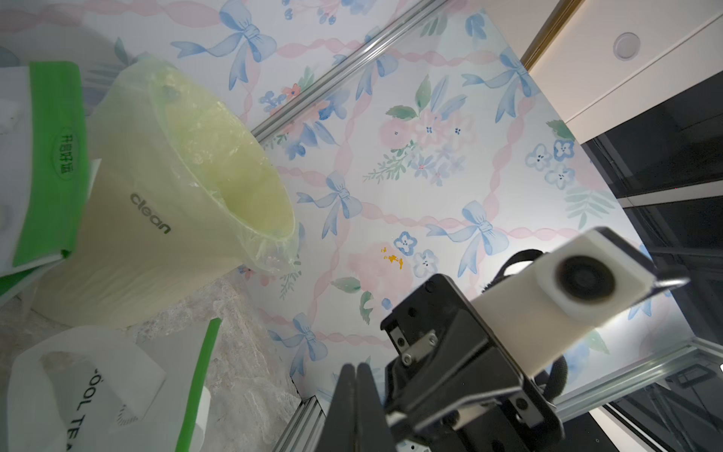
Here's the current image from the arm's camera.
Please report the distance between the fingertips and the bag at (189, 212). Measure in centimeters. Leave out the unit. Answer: 26
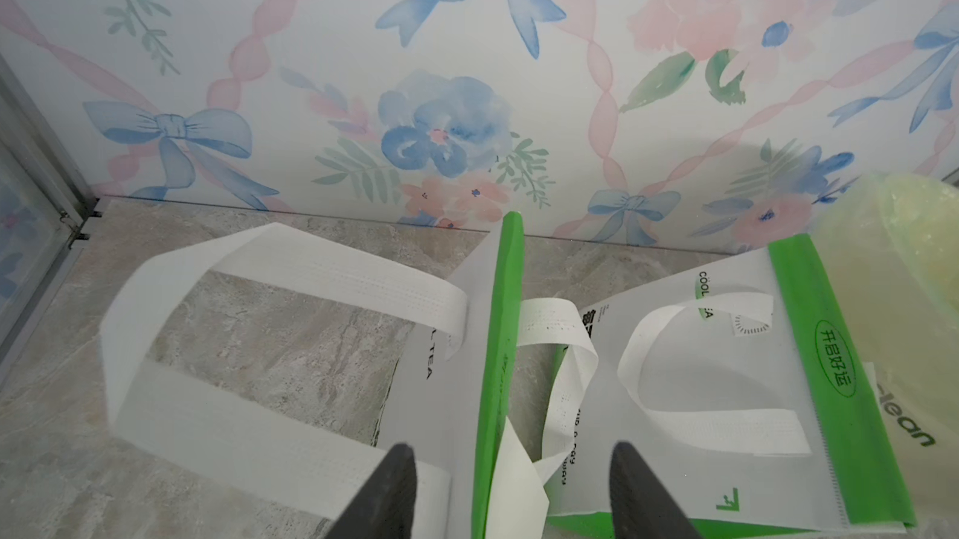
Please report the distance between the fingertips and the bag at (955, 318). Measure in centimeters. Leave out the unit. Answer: 34
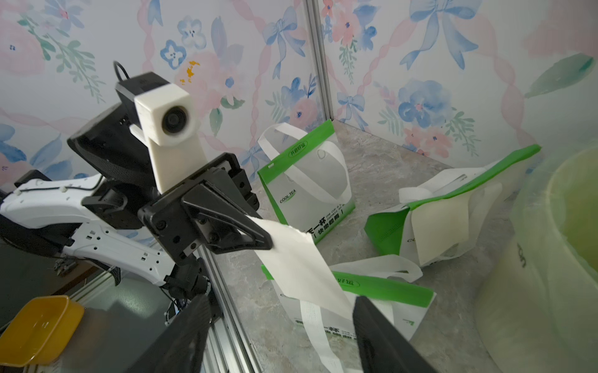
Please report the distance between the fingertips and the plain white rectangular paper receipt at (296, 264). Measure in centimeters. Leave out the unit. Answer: 6
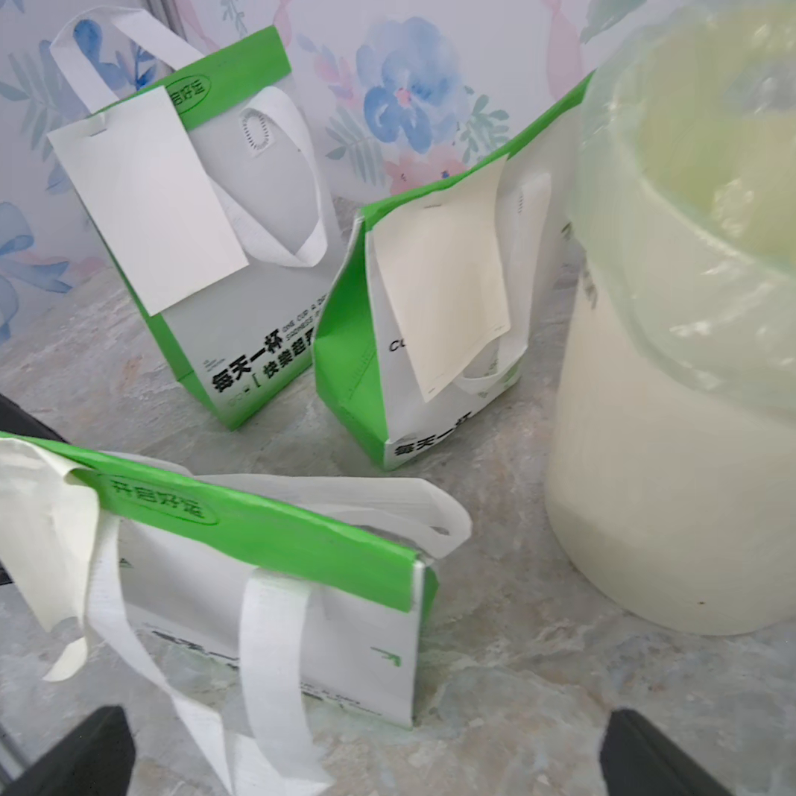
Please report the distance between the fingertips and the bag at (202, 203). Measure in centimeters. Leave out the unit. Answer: 40
